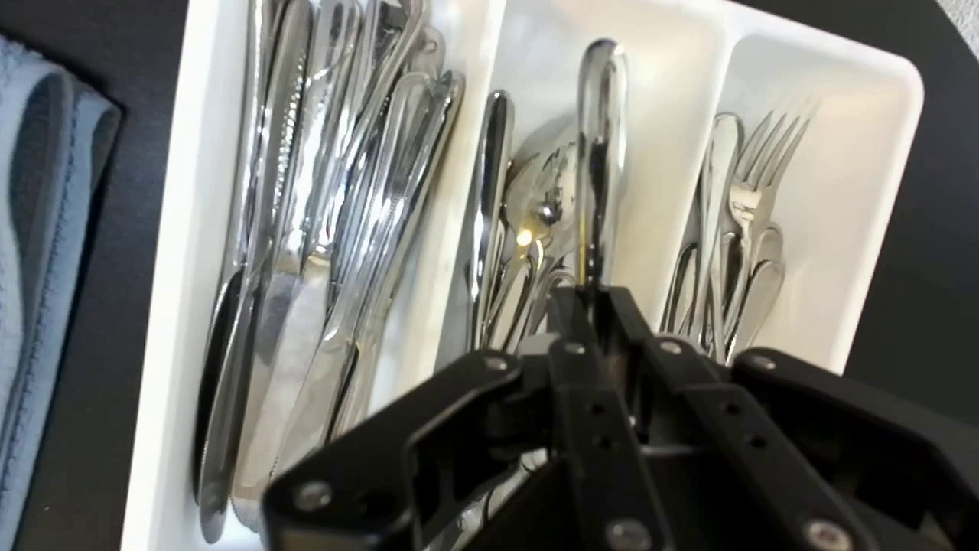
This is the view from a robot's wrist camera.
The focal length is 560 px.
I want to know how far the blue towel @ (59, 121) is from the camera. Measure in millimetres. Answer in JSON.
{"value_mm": 203}
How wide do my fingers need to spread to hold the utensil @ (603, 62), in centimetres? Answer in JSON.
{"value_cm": 1.2}
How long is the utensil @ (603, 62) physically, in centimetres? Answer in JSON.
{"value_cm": 6.9}
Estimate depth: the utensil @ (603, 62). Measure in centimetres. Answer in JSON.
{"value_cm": 15.2}
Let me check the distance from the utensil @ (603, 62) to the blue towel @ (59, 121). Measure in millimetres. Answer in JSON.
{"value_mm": 193}
